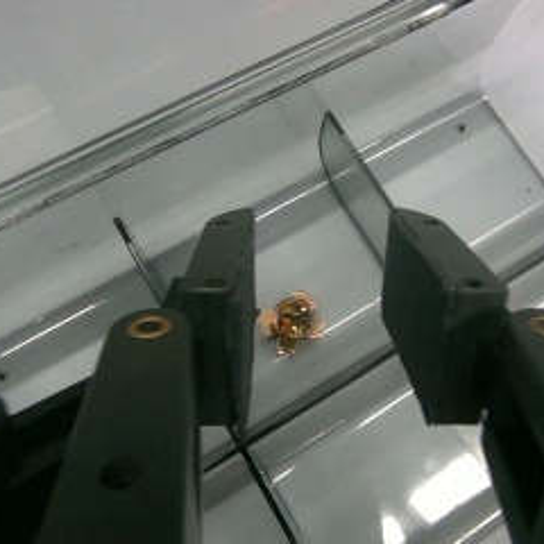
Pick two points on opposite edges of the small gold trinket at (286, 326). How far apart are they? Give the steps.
Actual span ≈ 1.4 cm
Endpoints: (269, 336), (314, 310)
Span in the image = √((314 − 269)² + (336 − 310)²) = 52 px
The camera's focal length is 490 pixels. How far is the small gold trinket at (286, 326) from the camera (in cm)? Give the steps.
Depth = focal length × actual span / span in the image = 490 × 1.4 / 52 = 13.2 cm
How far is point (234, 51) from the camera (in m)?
0.16
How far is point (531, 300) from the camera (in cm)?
14.3
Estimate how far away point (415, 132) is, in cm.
15.4
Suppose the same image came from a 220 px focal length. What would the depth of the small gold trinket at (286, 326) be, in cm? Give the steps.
Depth = focal length × actual span / span in the image = 220 × 1.4 / 52 = 5.9 cm
